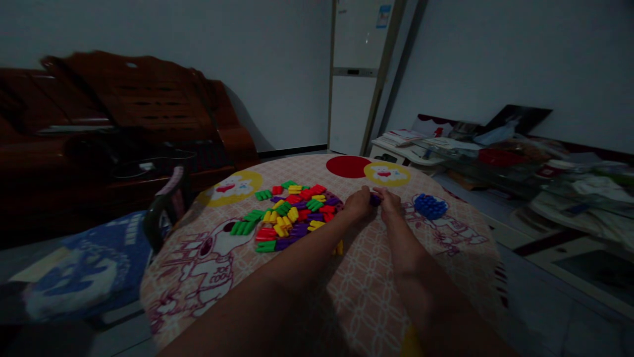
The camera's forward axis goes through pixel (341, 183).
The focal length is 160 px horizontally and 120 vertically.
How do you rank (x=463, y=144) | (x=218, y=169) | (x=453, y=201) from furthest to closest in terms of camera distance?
1. (x=463, y=144)
2. (x=218, y=169)
3. (x=453, y=201)

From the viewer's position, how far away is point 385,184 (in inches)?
23.65

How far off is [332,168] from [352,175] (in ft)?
0.331

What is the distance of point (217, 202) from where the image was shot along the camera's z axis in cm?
46.8

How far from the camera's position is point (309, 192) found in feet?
1.621

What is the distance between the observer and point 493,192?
1.125 metres

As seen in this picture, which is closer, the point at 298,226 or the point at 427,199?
the point at 298,226

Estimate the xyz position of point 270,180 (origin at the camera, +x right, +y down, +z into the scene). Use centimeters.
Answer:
(-25.7, -1.4, 56.6)

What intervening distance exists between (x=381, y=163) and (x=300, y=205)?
482 millimetres

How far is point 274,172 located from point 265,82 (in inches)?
66.52

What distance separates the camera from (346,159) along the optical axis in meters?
0.753

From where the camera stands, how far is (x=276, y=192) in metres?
0.503

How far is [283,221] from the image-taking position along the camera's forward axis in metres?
0.381

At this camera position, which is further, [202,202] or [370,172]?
[370,172]

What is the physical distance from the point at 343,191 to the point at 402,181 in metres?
0.253

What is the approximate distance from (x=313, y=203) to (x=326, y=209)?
0.046 meters

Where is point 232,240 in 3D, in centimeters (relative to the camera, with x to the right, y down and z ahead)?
(-24.8, 17.5, 35.9)

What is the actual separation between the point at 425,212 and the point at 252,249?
1.506 feet

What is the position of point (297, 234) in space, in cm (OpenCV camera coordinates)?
(-10.5, 16.4, 37.9)

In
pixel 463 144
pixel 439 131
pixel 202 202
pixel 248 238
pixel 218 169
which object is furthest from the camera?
pixel 439 131

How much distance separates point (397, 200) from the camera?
411 mm

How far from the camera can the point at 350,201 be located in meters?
0.400

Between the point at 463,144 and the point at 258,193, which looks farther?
the point at 463,144
